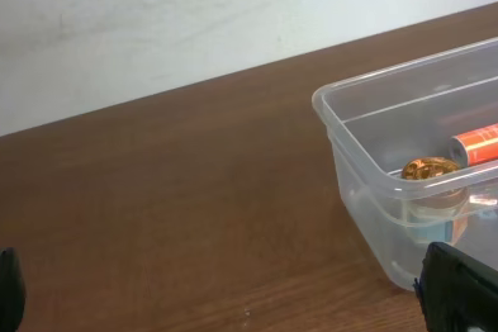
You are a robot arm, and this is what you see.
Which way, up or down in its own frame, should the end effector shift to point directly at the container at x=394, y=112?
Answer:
Down.
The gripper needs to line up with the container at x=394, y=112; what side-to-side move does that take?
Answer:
Right 13.6cm.
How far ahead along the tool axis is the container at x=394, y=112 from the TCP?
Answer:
23.0cm.
